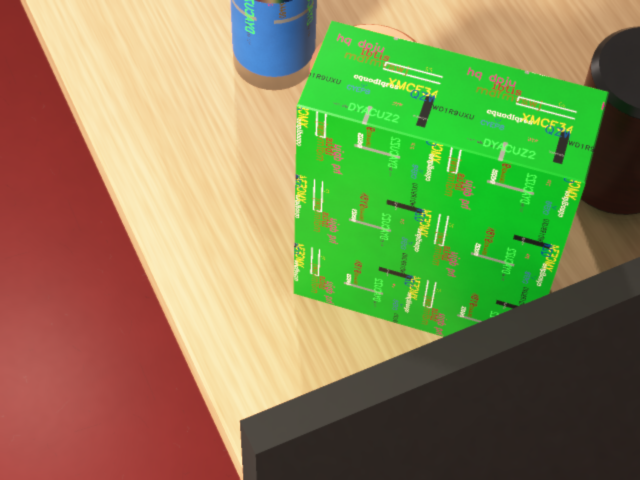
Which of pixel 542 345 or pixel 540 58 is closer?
pixel 542 345

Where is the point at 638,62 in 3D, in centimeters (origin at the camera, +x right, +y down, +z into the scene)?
(19.3, -10.8, 84.7)

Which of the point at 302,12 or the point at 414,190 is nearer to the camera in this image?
the point at 414,190

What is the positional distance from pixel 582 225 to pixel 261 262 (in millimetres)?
212

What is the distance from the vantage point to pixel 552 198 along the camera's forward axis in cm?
71.4

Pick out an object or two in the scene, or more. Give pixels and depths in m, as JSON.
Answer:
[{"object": "box", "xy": [434, 180], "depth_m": 0.733}]

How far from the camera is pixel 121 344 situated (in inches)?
63.83

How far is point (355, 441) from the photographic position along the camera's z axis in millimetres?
731

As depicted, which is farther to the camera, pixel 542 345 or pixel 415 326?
pixel 415 326

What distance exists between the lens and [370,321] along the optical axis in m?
0.874

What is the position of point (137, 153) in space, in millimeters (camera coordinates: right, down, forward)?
(-123, -58, 937)

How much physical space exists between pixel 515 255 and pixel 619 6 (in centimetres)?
32.5

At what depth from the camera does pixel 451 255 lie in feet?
2.586

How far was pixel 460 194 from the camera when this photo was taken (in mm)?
737

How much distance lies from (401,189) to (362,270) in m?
0.096

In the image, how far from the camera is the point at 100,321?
1.637 m

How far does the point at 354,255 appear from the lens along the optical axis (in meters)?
0.821

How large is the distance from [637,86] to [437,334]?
0.635 ft
